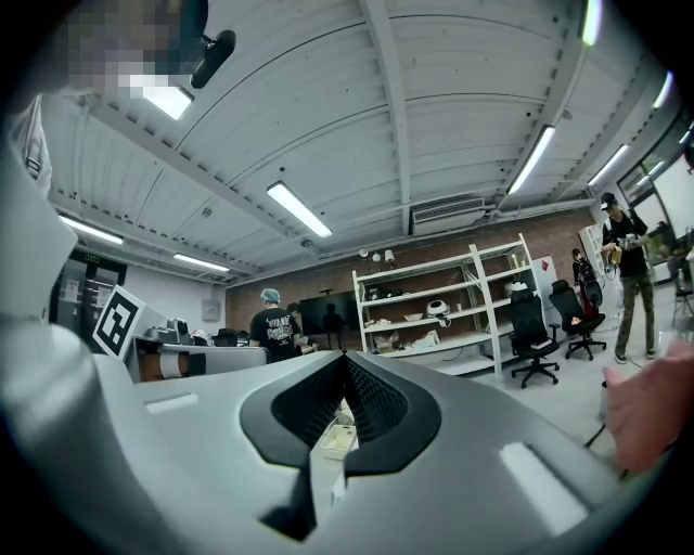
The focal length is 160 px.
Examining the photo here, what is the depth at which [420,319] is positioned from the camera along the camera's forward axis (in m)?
2.42

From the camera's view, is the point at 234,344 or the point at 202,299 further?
the point at 202,299

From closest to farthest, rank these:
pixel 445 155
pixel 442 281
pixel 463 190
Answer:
pixel 445 155, pixel 463 190, pixel 442 281

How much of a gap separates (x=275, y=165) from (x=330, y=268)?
2416 mm

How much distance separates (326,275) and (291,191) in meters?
2.28

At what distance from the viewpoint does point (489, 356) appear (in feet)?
6.85

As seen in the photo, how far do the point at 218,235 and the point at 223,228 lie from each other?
31.8cm

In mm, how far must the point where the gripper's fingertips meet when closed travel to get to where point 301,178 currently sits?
2086

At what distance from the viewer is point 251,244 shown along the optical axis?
3.02 m

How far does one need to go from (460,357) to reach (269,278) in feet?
15.38

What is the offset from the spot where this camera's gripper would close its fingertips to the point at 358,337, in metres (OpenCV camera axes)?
(0.248, 1.205, 2.998)

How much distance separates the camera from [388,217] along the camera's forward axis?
9.282 ft

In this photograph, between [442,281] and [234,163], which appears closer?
[234,163]

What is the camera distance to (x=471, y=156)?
1513 mm

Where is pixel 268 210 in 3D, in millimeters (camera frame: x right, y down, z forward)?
(-1139, -929, 2179)

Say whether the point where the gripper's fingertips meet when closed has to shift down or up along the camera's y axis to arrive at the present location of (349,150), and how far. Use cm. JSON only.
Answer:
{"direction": "up", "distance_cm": 134.3}

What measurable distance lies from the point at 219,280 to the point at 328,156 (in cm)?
499.1

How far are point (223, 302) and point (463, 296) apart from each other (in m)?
6.63

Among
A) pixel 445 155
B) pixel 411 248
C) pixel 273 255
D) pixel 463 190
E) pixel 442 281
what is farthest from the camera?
pixel 273 255

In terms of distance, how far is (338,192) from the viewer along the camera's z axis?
81.70 inches

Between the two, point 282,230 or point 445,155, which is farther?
point 282,230

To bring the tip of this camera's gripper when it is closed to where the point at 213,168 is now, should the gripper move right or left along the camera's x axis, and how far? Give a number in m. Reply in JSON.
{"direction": "left", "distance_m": 1.414}

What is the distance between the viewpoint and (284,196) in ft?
5.05

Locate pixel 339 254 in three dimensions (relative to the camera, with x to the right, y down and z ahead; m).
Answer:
(-0.136, -0.437, 3.539)

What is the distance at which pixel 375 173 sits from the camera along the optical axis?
182.7cm

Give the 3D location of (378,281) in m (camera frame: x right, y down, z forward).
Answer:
(0.606, 0.132, 2.981)

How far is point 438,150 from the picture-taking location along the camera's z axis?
58.01 inches
